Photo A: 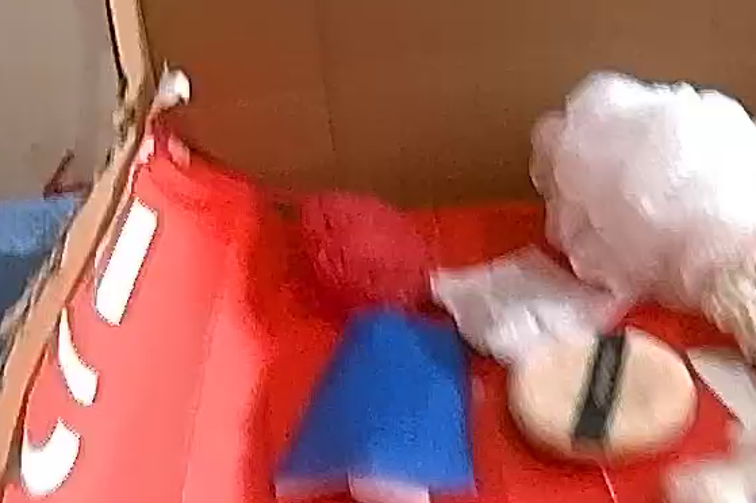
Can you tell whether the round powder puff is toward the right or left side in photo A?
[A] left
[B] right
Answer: B
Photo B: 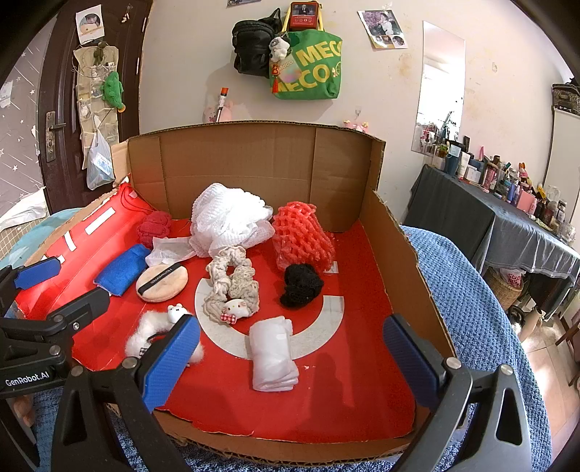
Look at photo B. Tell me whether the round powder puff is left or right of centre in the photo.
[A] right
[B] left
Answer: B
